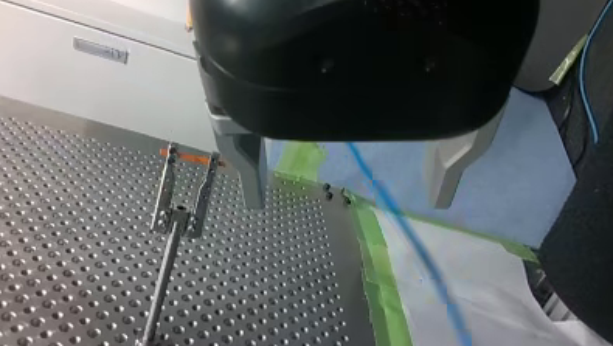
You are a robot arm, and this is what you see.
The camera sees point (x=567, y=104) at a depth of 42.7 inches.
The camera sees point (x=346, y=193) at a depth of 29.3 inches.
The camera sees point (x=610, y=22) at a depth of 40.3 inches.
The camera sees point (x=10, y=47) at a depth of 41.9 inches.
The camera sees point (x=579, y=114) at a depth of 41.1 inches.
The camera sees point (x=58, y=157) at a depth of 22.3 inches.
